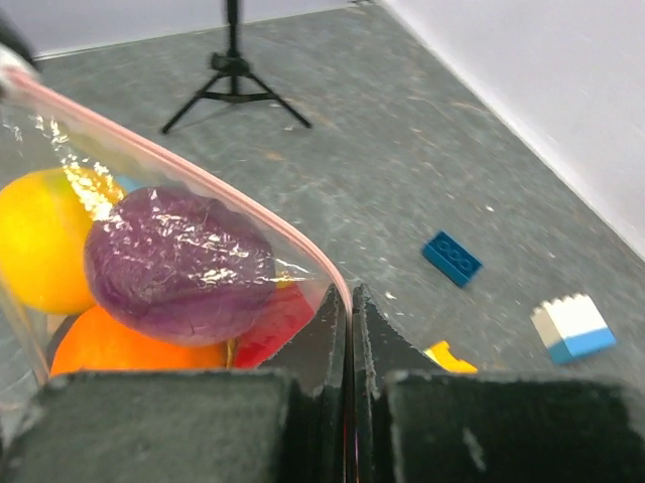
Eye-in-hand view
depth at point x=405, y=181 - 0.566 meters
est. distance point x=405, y=181 to point x=215, y=103 - 0.274 meters
camera-to-point x=611, y=254 distance - 0.552 meters
point x=584, y=308 camera range - 0.460 meters
Euclidean point x=360, y=143–point x=584, y=308 - 0.343 meters
point x=215, y=103 z-depth - 0.592 meters
camera range to point x=360, y=143 - 0.593 meters
